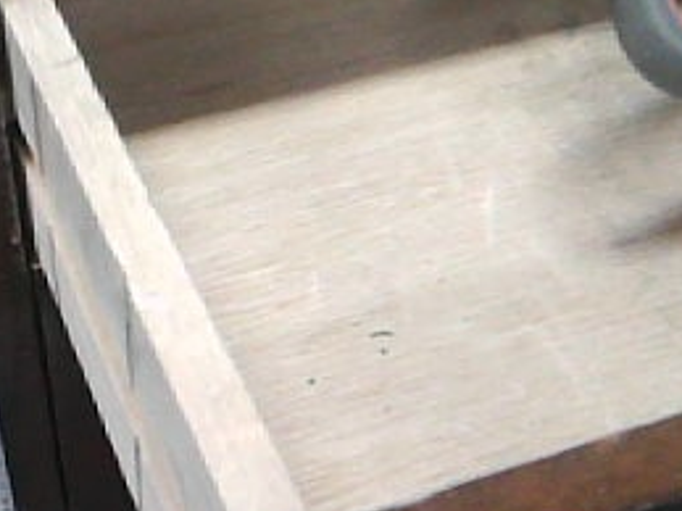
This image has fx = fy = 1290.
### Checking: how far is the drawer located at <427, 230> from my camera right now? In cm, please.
Estimated at 26.9 centimeters.

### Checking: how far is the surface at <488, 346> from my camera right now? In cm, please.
Estimated at 24.8 centimeters.

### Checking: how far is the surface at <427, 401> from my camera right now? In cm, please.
Estimated at 23.8 centimeters.

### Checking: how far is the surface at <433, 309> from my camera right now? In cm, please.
Estimated at 25.4 centimeters.

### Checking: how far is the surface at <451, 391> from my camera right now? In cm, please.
Estimated at 24.1 centimeters.

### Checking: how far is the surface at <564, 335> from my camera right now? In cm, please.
Estimated at 25.1 centimeters.

